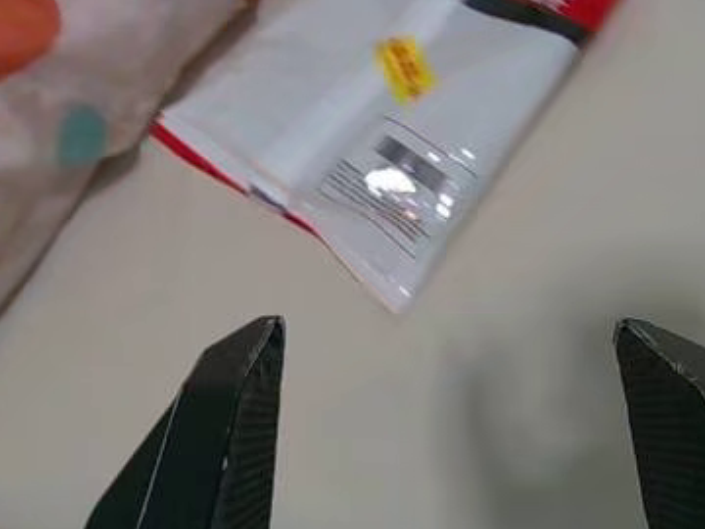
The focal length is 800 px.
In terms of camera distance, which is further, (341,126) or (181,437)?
(341,126)

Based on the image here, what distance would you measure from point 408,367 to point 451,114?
102mm

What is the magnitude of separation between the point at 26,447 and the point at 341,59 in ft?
0.672

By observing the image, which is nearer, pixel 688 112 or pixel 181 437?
pixel 181 437

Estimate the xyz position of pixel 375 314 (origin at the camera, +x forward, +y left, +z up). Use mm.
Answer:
(296, -9, -18)

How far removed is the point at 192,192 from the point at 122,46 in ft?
0.219

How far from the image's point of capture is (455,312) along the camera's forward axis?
0.286m

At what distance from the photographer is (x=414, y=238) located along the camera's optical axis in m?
0.301

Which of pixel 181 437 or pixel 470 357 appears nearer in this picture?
pixel 181 437

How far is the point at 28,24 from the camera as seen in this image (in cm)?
30.2

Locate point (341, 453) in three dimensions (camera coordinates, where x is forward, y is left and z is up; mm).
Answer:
(282, 4, -66)

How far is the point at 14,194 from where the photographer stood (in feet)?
1.124

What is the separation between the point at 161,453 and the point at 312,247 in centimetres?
23.3

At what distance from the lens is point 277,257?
1.043ft

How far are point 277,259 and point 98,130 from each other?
0.104 metres

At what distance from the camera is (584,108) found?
296 millimetres

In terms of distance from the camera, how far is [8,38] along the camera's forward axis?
30.2 cm

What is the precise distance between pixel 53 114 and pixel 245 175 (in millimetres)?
83

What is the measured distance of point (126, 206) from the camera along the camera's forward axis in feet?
1.149

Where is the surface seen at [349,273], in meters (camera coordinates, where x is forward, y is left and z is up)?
(0.305, 0.001, -0.003)

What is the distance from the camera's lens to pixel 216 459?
80mm
